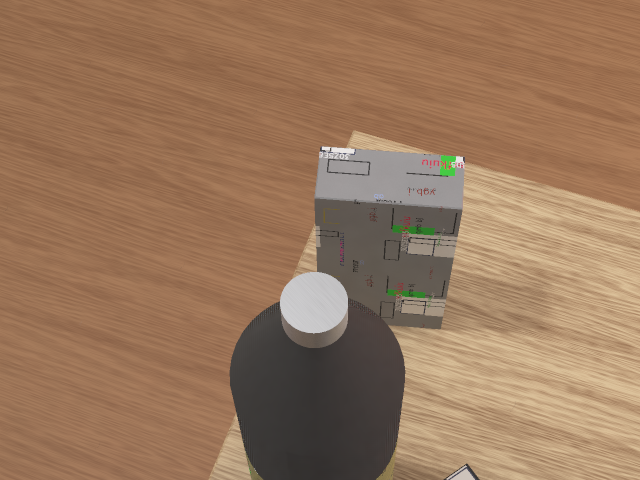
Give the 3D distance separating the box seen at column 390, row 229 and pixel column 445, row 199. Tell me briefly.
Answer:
Looks like 5 centimeters.
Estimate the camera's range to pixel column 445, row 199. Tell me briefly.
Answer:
68 centimeters, roughly.
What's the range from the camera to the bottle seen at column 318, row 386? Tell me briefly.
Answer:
Close to 52 centimeters.
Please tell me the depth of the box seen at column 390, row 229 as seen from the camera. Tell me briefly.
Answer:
It's roughly 71 centimeters from the lens.
